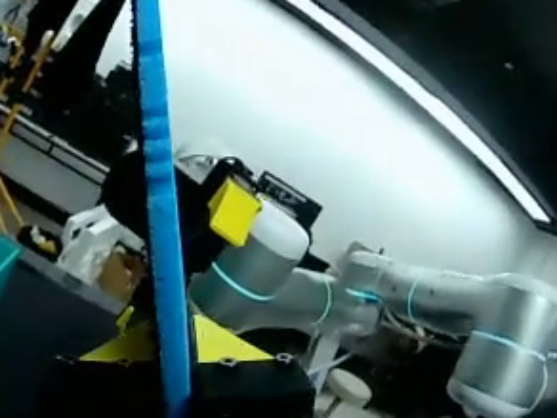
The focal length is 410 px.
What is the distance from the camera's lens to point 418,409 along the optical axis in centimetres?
327.9

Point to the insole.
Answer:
(155,193)

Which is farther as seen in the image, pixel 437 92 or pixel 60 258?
pixel 437 92

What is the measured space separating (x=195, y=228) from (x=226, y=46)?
9.714 feet

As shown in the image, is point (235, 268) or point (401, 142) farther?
point (401, 142)

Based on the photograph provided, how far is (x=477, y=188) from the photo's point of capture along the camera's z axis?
4091mm

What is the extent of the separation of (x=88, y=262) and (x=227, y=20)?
211.6cm

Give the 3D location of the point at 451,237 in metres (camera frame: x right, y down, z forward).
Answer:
(1.885, 0.340, 4.087)

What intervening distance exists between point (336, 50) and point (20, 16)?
2.69 m

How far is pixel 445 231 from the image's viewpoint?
4038 millimetres

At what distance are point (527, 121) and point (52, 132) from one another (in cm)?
437.1

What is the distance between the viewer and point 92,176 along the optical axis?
2.91m

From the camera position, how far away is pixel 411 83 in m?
3.18

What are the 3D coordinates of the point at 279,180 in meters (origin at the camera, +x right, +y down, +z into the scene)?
(0.009, -0.229, 3.265)

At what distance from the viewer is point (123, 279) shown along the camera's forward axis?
99.58 inches

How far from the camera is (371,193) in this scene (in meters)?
3.63

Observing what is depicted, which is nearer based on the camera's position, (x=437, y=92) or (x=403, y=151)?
(x=437, y=92)

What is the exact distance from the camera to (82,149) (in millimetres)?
2446
